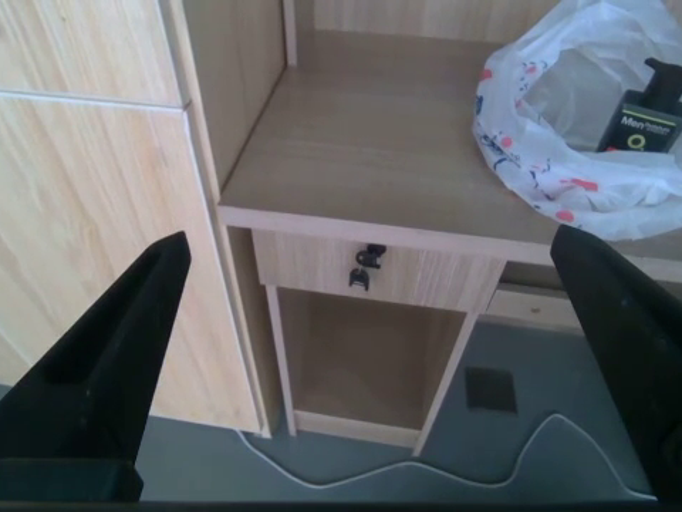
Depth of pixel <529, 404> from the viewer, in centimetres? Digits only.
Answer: 105.1
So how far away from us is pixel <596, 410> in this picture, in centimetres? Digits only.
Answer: 105.0
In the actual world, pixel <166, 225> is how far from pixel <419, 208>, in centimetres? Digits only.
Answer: 27.7
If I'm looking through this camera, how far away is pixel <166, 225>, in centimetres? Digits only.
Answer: 51.3
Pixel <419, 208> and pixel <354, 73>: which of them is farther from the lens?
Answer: pixel <354, 73>
